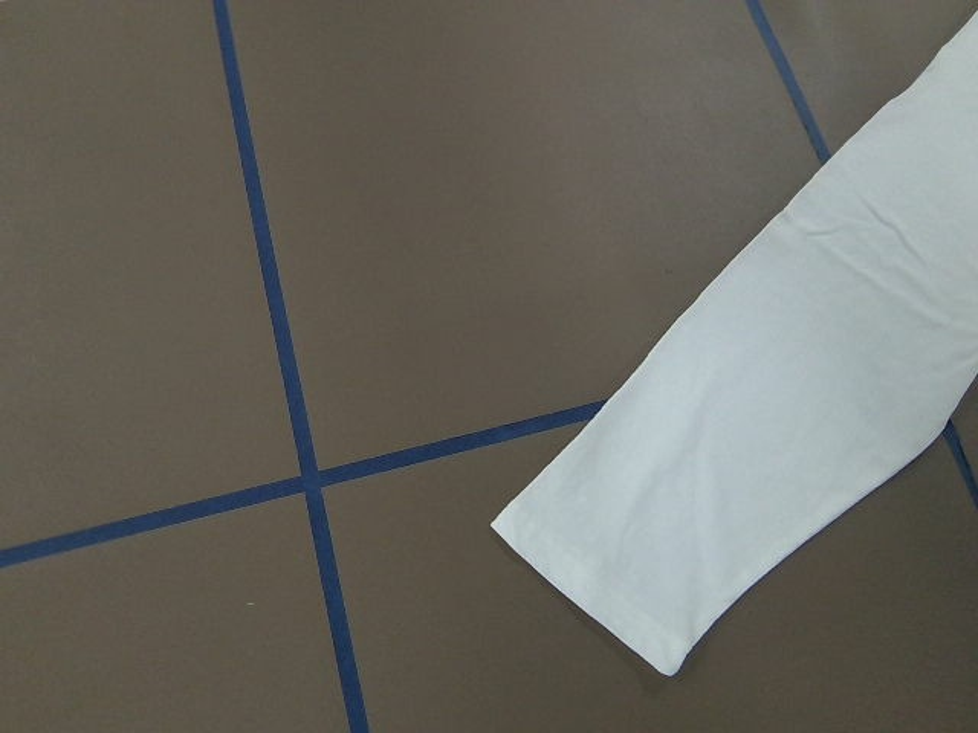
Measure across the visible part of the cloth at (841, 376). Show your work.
Physical size ≈ 16.8 cm
Edges: (728, 268), (920, 451)
Size in the image = √((920 - 728)² + (451 - 268)²) = 265 px
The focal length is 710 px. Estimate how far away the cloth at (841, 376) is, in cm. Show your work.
Depth = focal length · physical size / size in the image = 710 · 16.8 / 265 = 45.0 cm
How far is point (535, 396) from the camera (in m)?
0.447
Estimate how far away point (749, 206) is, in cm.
49.8
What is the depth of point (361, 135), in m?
0.494
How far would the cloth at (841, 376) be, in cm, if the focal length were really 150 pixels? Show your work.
Depth = focal length · physical size / size in the image = 150 · 16.8 / 265 = 9.5 cm
